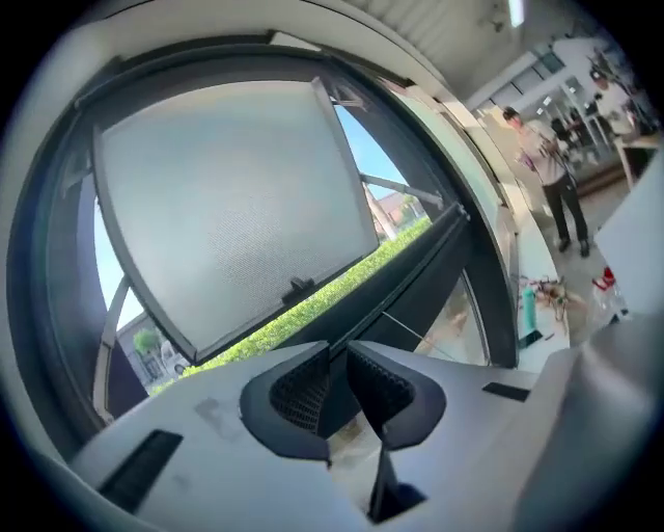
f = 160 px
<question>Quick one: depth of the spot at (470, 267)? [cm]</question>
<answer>It's 42.8 cm away.</answer>
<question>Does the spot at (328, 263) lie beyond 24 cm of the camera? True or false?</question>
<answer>true</answer>
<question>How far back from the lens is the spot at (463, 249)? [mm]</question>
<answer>Maybe 296 mm.</answer>
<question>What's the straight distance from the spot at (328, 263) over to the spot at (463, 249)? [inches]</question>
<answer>Approximately 15.9 in.</answer>
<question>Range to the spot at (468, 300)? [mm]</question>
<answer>The camera is 483 mm from the spot at (468, 300).</answer>
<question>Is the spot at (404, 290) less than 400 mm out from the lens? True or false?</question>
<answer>true</answer>
